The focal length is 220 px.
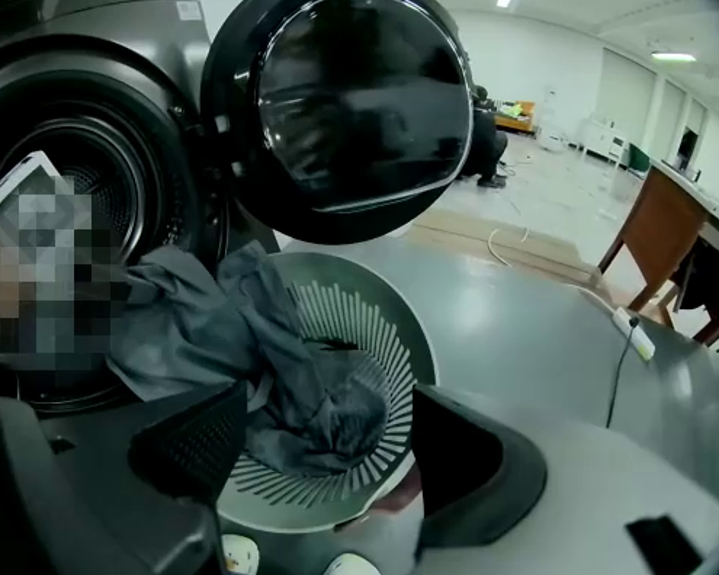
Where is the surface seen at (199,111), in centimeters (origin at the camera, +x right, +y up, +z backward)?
(-21.1, 24.5, -20.1)

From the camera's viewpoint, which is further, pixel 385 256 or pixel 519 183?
pixel 519 183

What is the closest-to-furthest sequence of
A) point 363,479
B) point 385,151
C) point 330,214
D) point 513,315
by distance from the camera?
point 363,479
point 385,151
point 330,214
point 513,315

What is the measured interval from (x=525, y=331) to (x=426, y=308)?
0.277 meters

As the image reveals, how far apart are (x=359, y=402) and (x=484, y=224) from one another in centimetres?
108.8

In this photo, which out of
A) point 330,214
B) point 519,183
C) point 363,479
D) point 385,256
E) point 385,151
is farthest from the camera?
point 519,183

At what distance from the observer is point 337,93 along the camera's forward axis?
0.725 feet

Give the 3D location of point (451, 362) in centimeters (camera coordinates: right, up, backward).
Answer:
(21.5, -17.3, -48.8)

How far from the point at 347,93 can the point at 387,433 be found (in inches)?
20.16

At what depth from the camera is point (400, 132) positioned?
0.284 meters

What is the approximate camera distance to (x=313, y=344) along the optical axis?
45.0cm

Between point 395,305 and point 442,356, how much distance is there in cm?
30.5

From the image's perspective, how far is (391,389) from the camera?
0.375 metres

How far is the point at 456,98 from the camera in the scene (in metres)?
0.273

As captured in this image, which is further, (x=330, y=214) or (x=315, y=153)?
(x=330, y=214)

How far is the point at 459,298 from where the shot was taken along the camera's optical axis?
2.041 ft

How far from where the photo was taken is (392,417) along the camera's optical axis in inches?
13.23

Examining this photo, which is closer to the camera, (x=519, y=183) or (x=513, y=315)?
(x=513, y=315)

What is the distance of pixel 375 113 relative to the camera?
0.256 meters

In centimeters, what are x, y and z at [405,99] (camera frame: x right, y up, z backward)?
(7.5, 26.9, -25.8)

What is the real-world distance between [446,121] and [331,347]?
46.1cm

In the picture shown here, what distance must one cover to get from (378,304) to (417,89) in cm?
32.4

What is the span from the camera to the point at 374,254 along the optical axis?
2.525 feet
